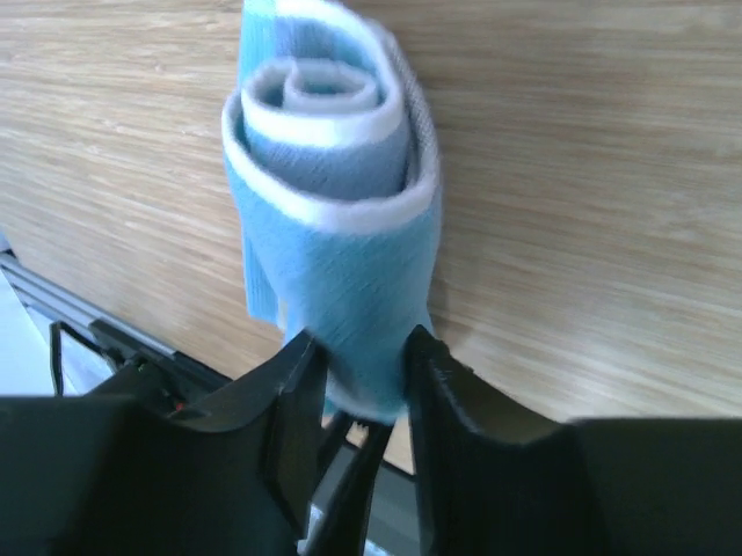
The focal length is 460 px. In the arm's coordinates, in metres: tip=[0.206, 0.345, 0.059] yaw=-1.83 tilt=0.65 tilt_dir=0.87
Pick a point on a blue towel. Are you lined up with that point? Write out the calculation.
Blue towel: pixel (328, 133)
Where the gripper would land if it went straight down: (431, 268)
Error right in the picture ≈ -0.005 m
Error up in the picture ≈ 0.066 m
Picture right, in the arm's axes = (cos(yaw), sin(yaw)) = (cos(-1.83), sin(-1.83)) = (-0.256, -0.967)
Picture up, in the arm's axes = (-sin(yaw), cos(yaw)) = (0.967, -0.256)
Move = error right * picture right + error up * picture up = -0.005 * (-0.256, -0.967) + 0.066 * (0.967, -0.256) = (0.065, -0.012) m
Target = tip + move = (0.206, 0.345) + (0.065, -0.012) = (0.271, 0.333) m
Distance to move = sqrt(0.065^2 + (-0.012)^2) = 0.066 m
Lined up (within 0.02 m)? 0.066 >= 0.02, so no
